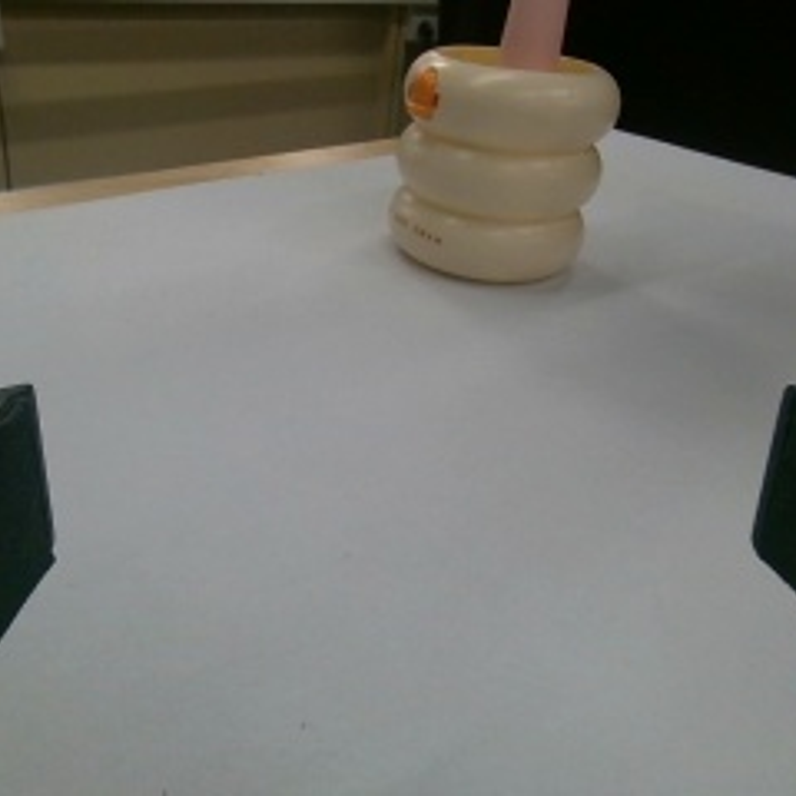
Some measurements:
The holder at pixel column 499, row 164 less wide than 7 cm?

nope

Say the depth of the holder at pixel column 499, row 164. Measure in centimeters.

33.0 cm

